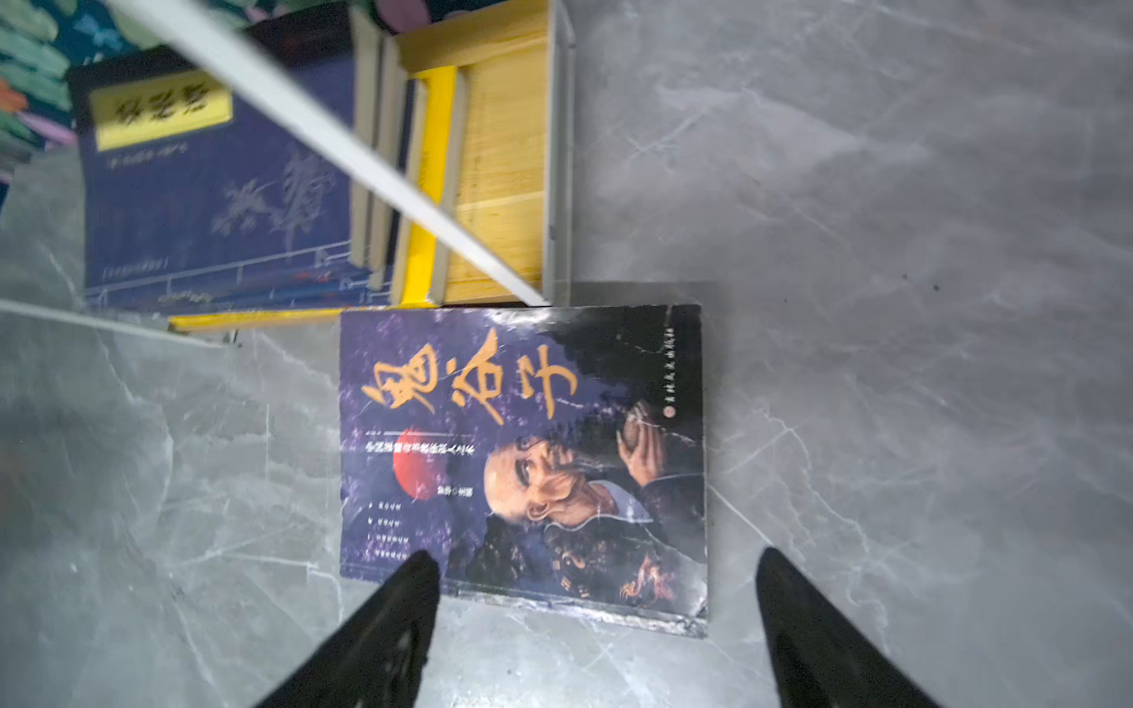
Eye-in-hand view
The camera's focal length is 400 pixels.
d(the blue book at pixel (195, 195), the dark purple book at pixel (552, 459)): 24 cm
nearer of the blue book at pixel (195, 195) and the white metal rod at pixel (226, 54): The white metal rod
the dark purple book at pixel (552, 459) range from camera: 21 cm
